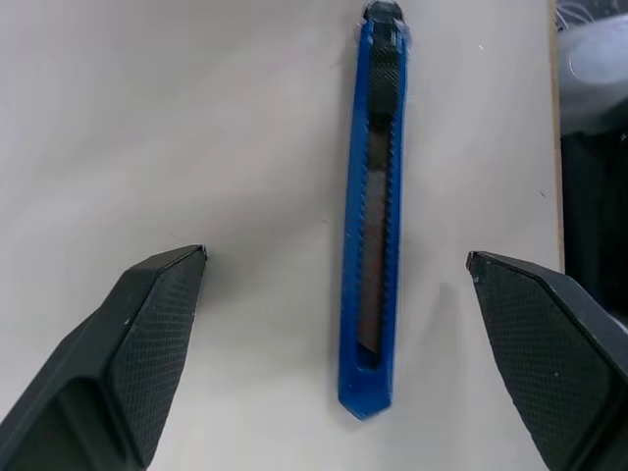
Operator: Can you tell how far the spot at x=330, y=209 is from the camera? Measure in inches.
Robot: 4.1 in.
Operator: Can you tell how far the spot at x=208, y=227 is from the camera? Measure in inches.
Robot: 4.1 in.
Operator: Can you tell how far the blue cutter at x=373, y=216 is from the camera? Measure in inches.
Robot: 4.0 in.
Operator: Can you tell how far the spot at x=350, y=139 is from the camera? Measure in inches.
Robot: 4.2 in.
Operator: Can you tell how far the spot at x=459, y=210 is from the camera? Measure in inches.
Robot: 4.3 in.
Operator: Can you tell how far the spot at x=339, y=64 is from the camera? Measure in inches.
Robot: 4.3 in.
